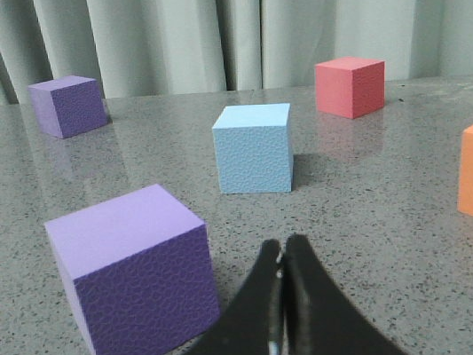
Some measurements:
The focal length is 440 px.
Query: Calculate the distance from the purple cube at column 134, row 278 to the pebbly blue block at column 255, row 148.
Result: Around 0.172 meters, point to point.
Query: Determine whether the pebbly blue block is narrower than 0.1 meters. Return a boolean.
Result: true
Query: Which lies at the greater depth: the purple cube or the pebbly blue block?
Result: The farther one is the pebbly blue block.
